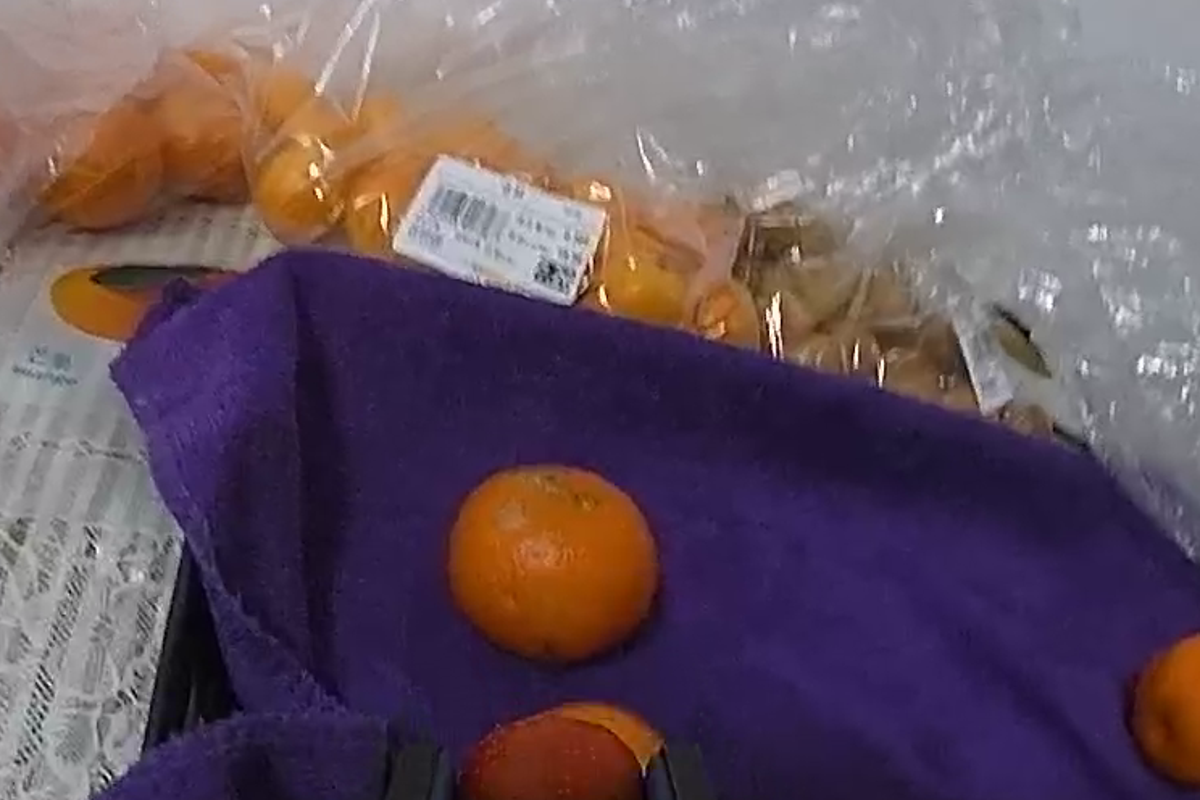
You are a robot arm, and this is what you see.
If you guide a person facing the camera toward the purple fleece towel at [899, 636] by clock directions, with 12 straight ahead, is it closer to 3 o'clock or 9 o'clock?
9 o'clock

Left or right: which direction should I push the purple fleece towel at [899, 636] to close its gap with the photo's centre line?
left

